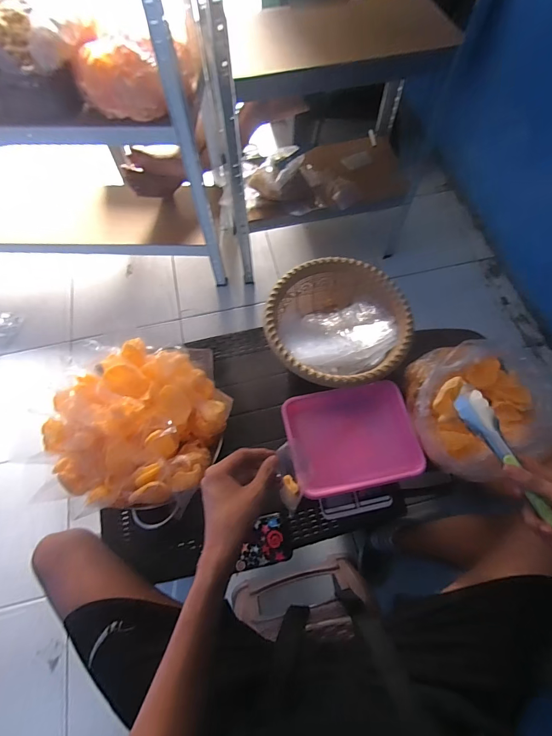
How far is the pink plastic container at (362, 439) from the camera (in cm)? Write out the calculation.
Endpoints: (290, 454), (413, 427)
Physical size ≈ 23.2 cm
Size in the image = √((413 − 290)² + (454 − 427)²) = 126 px
Focal length ≈ 360 px
Depth = focal length × physical size / size in the image = 360 × 23.2 / 126 = 66.3 cm
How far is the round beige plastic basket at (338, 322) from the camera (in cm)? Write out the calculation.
Endpoints: (263, 324), (414, 324)
Physical size ≈ 30.4 cm
Size in the image = 414 − 263 = 151 px
Depth = focal length × physical size / size in the image = 360 × 30.4 / 151 = 72.5 cm
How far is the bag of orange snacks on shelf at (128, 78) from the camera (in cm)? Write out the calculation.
Endpoints: (72, 70), (200, 70)
Physical size ≈ 29.9 cm
Size in the image = 200 − 72 = 128 px
Depth = focal length × physical size / size in the image = 360 × 29.9 / 128 = 84.1 cm
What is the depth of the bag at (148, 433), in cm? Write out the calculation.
Endpoints: (42, 424), (226, 424)
Physical size ≈ 31.2 cm
Size in the image = 226 − 42 = 184 px
Depth = focal length × physical size / size in the image = 360 × 31.2 / 184 = 61.0 cm
